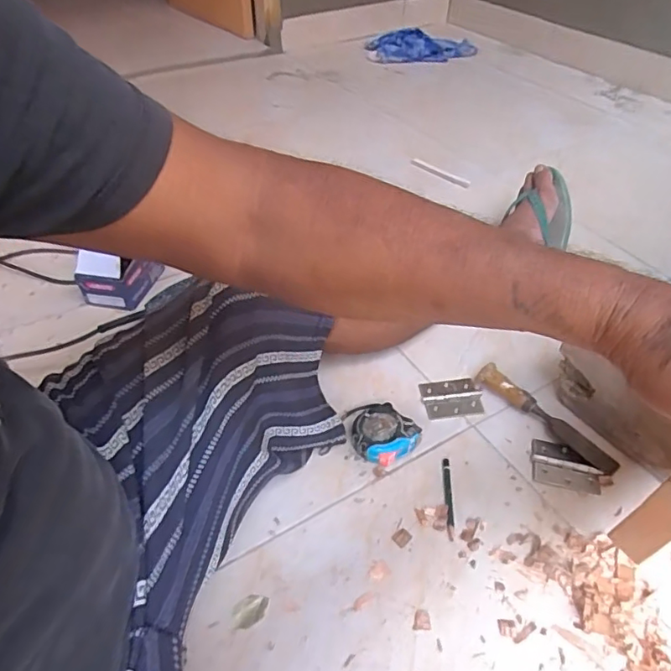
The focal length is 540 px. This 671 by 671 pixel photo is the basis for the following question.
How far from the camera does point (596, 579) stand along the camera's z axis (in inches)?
21.58

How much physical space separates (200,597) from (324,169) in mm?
440

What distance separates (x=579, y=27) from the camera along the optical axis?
5.313 feet

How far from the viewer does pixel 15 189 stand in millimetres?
256

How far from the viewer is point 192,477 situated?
0.469m

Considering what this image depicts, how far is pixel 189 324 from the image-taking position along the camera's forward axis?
21.91 inches

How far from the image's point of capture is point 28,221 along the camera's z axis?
27.6 centimetres

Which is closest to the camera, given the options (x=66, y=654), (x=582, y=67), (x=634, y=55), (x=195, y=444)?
(x=66, y=654)

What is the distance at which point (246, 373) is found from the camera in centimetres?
55.7

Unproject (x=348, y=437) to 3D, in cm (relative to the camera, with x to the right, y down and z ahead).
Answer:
(1.6, 12.5, 65.9)

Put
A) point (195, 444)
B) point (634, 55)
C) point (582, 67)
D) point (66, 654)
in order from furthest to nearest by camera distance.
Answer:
point (582, 67)
point (634, 55)
point (195, 444)
point (66, 654)

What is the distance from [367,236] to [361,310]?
55mm

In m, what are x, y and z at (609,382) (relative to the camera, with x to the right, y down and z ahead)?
(0.328, 0.056, 0.644)

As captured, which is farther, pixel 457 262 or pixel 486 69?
pixel 486 69

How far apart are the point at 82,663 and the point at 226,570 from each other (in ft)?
0.892

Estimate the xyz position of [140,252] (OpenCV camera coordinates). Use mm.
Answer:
(-123, -53, 340)

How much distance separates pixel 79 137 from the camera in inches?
10.35

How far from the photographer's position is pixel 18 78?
241 millimetres

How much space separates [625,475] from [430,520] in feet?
0.812

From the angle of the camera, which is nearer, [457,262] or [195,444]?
[457,262]

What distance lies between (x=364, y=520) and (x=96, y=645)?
0.341m
